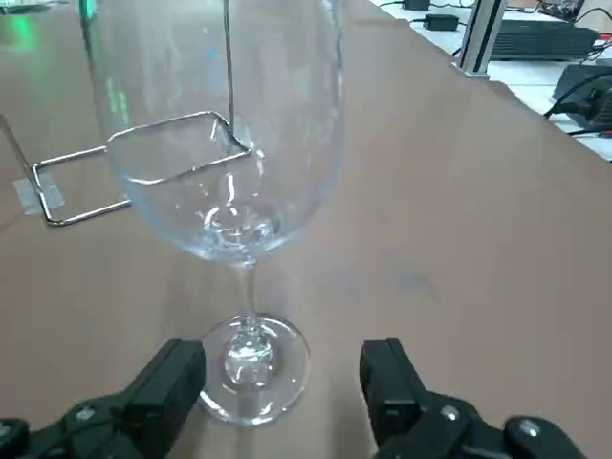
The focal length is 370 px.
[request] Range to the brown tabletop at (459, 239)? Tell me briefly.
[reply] Close to 31.1 cm.
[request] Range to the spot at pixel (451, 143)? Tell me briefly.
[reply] Close to 45.0 cm.
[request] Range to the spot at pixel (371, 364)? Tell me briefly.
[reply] Close to 12.0 cm.
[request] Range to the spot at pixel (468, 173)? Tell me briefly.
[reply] Close to 39.7 cm.
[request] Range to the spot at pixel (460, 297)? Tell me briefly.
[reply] Close to 26.1 cm.
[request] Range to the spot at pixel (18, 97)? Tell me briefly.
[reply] Close to 50.6 cm.
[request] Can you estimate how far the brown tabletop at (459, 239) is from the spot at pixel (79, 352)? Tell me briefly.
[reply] Just about 28.6 cm.
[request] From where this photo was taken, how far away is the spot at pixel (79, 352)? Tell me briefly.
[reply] About 21.5 cm.
